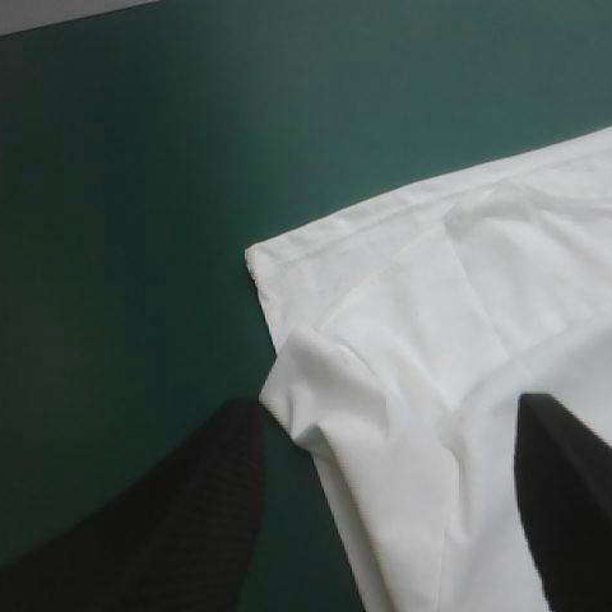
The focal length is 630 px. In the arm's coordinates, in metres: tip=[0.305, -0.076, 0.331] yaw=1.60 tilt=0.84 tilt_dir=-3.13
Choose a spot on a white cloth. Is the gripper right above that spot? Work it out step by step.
White cloth: pixel (420, 306)
Going straight down, the gripper lands at: (388, 543)
Error right in the image ≈ 0.026 m
Error up in the image ≈ 0.143 m
Image right, in the arm's axes = (cos(yaw), sin(yaw)) = (cos(1.60), sin(1.60)) = (-0.029, 1.000)
Image up, in the arm's axes = (-sin(yaw), cos(yaw)) = (-1.000, -0.029)
Move = error right · image right + error up · image up = 0.026 · (-0.029, 1.000) + 0.143 · (-1.000, -0.029) = (-0.144, 0.022) m
Target = tip + move = (0.305, -0.076) + (-0.144, 0.022) = (0.161, -0.054) m
Distance to move = √((-0.144)² + 0.022²) = 0.146 m
Lined up (within 0.02 m)? 0.146 ≥ 0.02, so no
